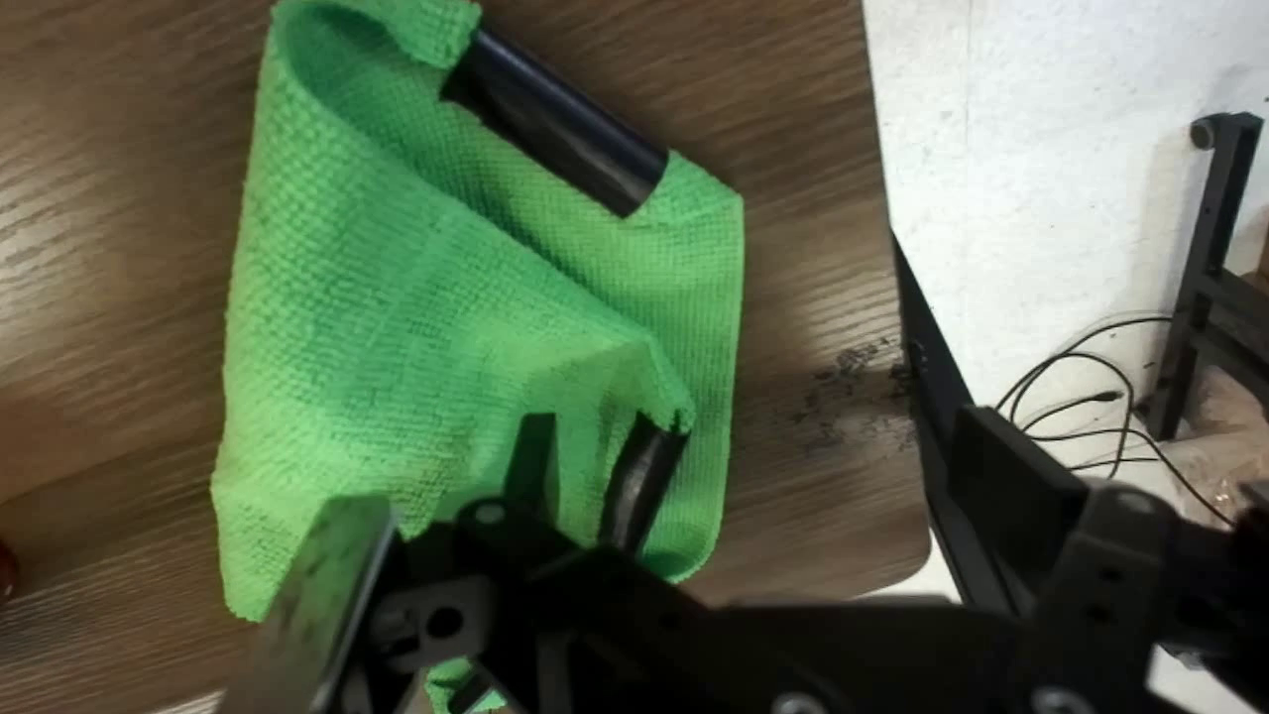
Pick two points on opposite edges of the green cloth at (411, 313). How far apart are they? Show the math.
Actual span: about 12.0 cm
Endpoints: (229, 299), (735, 340)
Span in the image = sqrt((735 - 229)^2 + (340 - 299)^2) = 508 px
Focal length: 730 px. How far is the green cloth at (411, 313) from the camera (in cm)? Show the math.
Depth = focal length * actual span / span in the image = 730 * 12.0 / 508 = 17.2 cm
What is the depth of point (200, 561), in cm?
23.4
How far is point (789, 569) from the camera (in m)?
0.27
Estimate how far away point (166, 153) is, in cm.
15.9
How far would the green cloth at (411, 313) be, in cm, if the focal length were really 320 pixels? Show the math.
Depth = focal length * actual span / span in the image = 320 * 12.0 / 508 = 7.6 cm
